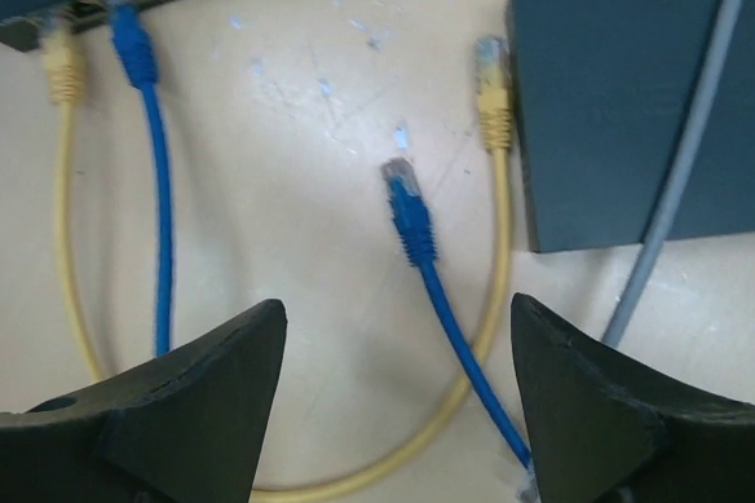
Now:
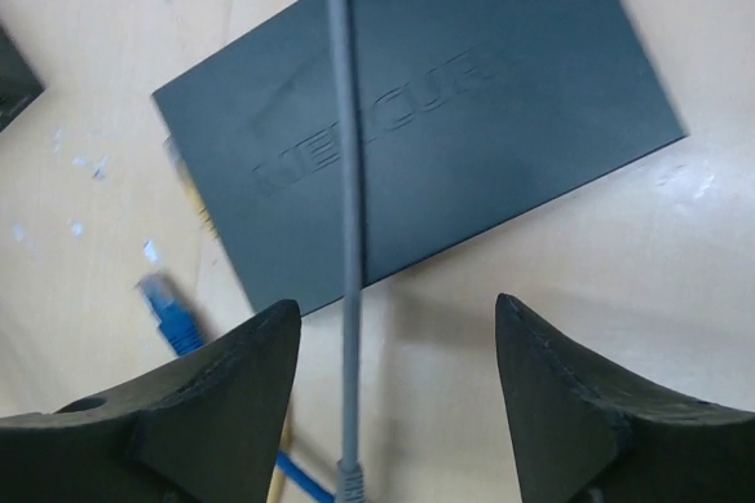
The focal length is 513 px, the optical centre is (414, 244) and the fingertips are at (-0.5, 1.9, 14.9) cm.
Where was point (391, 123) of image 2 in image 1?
[742, 103]
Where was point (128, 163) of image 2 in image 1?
[411, 46]
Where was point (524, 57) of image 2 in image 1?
out of view
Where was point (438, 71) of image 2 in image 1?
out of view
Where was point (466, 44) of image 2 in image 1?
out of view
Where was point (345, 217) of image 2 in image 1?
[678, 169]
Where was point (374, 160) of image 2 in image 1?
[714, 130]
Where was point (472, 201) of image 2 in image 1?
out of view
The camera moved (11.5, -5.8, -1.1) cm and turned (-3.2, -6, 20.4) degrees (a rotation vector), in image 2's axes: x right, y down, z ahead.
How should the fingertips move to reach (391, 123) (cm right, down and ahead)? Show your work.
Same point in image 1: (742, 103)
Lens distortion: small
With the camera's turn undone = (742, 103) rotated by (3.2, 6, -20.4) degrees = (747, -66)
Disparity in x = 747 - 391 = 356 px
Pixels from centre = 747 - 414 = 333 px
Depth = (focal length * move right - pixels from centre * move ahead) / disparity = (513 * 11.5 - 333 * (-1.1)) / 356 = (5899.5 - (-366.3)) / 356 = 6265.8 / 356 = 17.6 cm
Right of the camera = (x - centre x) * depth / focal length = (391 - 414) * 17.6 / 513 = -0.8 cm
Down from the camera = (y - centre y) * depth / focal length = (123 - 244) * 17.6 / 513 = -4.2 cm
Offset = (right, down, depth) - fingertips = (-0.8, -4.2, 17.6) - (-0.5, 1.9, 14.9) = (-0.3, -6.1, 2.7) cm
Between the fingers? no
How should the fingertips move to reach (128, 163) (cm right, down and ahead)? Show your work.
Same point in image 1: (411, 46)
Lens distortion: small
With the camera's turn undone = (411, 46) rotated by (3.2, 6, -20.4) degrees = (389, 18)
Disparity in x = 389 - 128 = 261 px
Pixels from centre = 389 - 414 = -25 px
Depth = (focal length * move right - pixels from centre * move ahead) / disparity = (513 * 11.5 - (-25) * (-1.1)) / 261 = (5899.5 - 27.5) / 261 = 5872 / 261 = 22.5 cm
Right of the camera: about -12.7 cm
Down from the camera: about -3.6 cm
Offset = (right, down, depth) - fingertips = (-12.7, -3.6, 22.5) - (-0.5, 1.9, 14.9) = (-12.2, -5.5, 7.6) cm
Between the fingers? no
